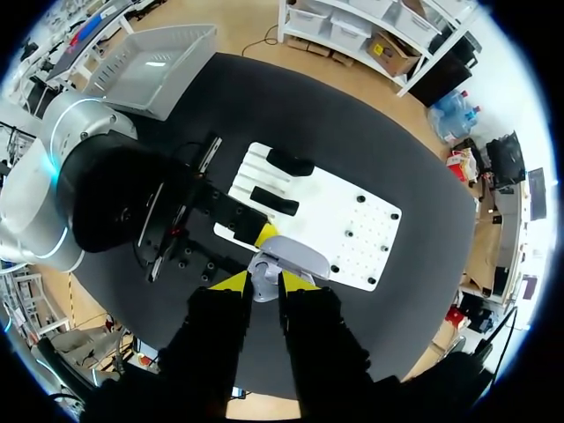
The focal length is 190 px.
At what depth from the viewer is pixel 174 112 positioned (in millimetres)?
295

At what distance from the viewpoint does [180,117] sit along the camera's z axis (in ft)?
0.96

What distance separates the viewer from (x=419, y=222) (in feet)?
0.96

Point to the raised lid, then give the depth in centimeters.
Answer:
(300, 256), 10.8 centimeters

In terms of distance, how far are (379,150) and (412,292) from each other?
0.31 meters

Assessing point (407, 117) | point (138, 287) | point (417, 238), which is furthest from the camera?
point (407, 117)

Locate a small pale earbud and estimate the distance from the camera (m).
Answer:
[262,280], 0.115 m

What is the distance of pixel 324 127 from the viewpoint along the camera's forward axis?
300 millimetres

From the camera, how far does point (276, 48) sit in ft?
3.73

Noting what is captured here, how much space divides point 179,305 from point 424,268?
0.50 m

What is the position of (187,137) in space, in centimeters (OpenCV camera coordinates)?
(-14.9, -12.2, 29.2)

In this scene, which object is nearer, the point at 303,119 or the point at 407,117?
the point at 303,119

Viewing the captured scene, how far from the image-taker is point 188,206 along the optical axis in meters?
0.12

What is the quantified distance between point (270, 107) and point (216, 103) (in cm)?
10.1

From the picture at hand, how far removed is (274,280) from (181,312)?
267 mm

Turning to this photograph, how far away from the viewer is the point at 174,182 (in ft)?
0.38

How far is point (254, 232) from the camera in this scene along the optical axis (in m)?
0.12

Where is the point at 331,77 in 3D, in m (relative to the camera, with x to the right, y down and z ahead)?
(0.465, -0.985, 1.125)

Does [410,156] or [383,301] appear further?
[410,156]
